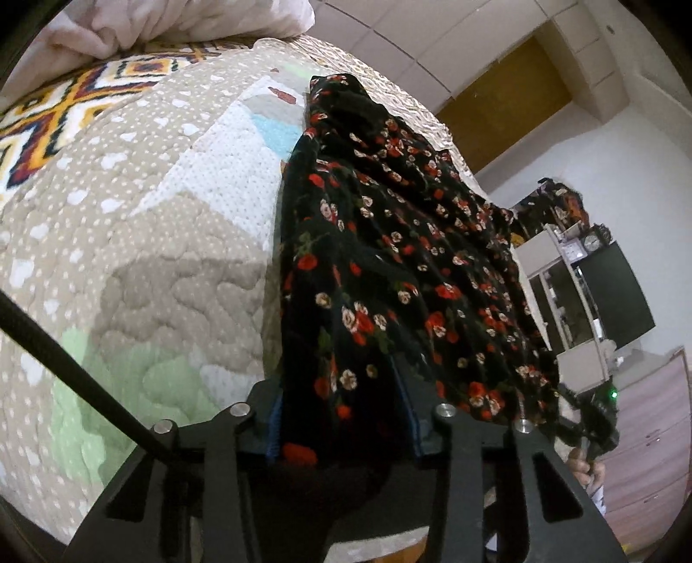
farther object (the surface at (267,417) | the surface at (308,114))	The surface at (308,114).
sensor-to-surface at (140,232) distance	10.6 cm.
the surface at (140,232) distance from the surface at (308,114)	27.7 cm.
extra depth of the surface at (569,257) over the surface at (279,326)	147.7 cm.
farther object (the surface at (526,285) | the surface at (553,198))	The surface at (553,198).
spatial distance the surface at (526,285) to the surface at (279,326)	67.4 cm.
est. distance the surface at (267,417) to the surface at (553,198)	267.1 cm.
